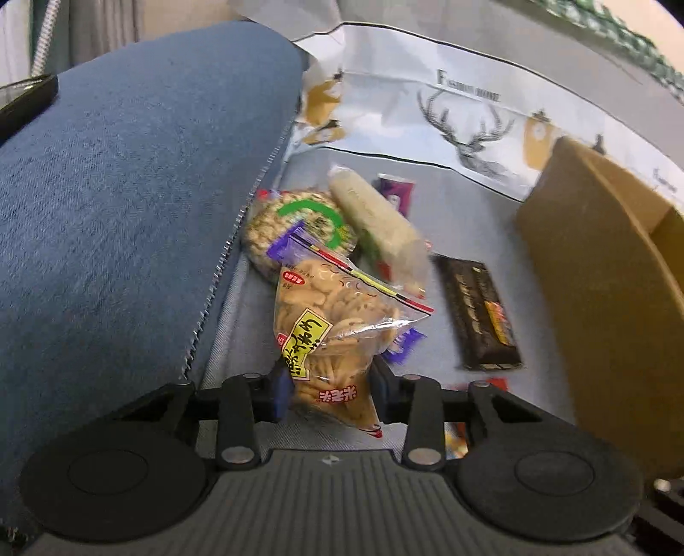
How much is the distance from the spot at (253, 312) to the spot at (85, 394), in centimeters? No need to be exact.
15
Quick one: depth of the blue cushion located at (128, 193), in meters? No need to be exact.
0.10
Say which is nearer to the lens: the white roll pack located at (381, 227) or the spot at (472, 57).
white roll pack located at (381, 227)
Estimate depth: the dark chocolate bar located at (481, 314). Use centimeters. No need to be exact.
23
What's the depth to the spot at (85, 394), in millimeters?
72
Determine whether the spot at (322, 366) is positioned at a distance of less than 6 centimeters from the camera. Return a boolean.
false
